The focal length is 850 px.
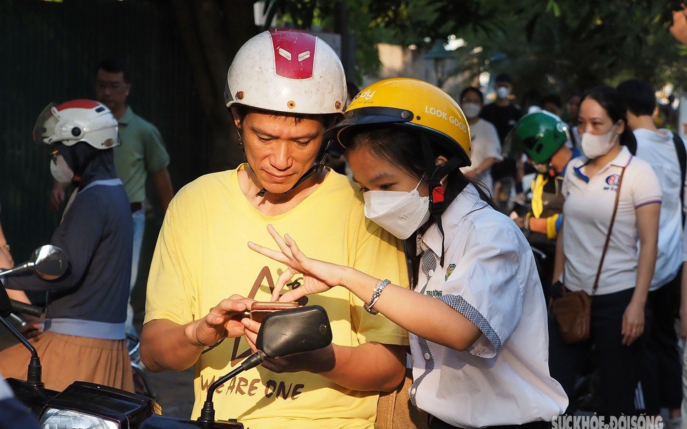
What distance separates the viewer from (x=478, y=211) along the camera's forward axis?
2932 millimetres

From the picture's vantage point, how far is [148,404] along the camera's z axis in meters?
2.30

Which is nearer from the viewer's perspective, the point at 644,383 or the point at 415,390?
the point at 415,390

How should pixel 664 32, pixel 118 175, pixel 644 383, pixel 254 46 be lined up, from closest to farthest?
pixel 254 46, pixel 644 383, pixel 118 175, pixel 664 32

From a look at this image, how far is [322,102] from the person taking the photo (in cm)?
294

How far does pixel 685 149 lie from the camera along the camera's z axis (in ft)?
21.1

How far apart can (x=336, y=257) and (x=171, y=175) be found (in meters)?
6.87

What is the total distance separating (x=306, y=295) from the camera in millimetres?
2832

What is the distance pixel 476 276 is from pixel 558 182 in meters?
4.30

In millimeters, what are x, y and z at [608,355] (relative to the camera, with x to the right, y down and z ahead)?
(1697, 905, 5422)

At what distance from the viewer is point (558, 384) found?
3.05 meters

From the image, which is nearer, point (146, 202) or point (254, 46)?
point (254, 46)

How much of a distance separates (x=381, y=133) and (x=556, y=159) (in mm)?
4258

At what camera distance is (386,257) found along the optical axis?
114 inches

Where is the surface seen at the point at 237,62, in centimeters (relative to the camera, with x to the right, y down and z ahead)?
(-38, -55, 307)

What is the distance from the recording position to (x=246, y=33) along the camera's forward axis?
7738mm

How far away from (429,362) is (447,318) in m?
0.42

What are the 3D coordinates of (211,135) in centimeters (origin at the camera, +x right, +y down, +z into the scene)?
(-126, -75, 809)

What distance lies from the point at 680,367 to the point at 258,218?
4575 millimetres

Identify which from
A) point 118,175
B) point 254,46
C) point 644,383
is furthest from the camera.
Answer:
point 118,175

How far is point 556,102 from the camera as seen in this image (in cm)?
1260

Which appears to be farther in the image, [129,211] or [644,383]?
[644,383]

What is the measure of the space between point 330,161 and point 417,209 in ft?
17.6
